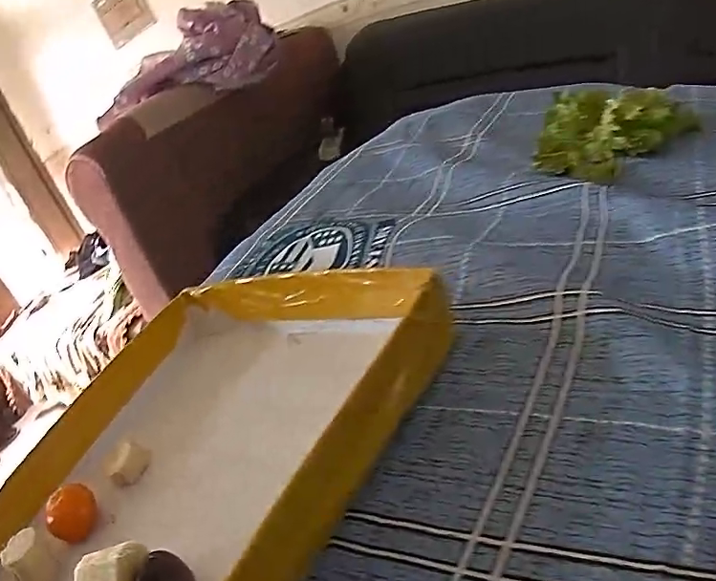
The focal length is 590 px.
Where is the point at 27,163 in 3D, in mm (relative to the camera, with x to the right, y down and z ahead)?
(-1875, -846, 2960)

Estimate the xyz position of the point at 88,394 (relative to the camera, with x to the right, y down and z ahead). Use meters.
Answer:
(-0.188, 0.061, 0.373)

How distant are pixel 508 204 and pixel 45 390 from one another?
232.3 cm

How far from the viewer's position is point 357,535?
23.1 cm

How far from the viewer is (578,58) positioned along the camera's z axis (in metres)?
1.334

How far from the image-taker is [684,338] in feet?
0.821

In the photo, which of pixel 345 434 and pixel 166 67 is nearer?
pixel 345 434

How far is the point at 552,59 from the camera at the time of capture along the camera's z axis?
137.4 cm

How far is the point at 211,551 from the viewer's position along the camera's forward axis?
251 mm

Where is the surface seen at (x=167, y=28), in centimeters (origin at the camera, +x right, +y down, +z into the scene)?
(-78.9, -114.0, 220.3)

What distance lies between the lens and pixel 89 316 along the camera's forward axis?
75.10 inches

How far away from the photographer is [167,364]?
42.0 cm

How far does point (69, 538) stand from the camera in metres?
0.290

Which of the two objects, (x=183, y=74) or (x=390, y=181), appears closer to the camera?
(x=390, y=181)

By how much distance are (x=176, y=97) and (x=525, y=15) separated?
2.940ft

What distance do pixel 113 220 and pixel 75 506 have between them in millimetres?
1182

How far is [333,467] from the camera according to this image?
23.1 centimetres

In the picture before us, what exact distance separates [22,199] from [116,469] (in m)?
3.232

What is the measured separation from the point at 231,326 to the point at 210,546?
19.7 centimetres

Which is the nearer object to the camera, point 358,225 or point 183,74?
point 358,225

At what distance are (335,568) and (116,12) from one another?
268.1cm

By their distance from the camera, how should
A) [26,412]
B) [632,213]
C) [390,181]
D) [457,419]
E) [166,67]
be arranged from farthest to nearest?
[26,412]
[166,67]
[390,181]
[632,213]
[457,419]

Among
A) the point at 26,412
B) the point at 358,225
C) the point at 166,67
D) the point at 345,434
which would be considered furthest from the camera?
the point at 26,412
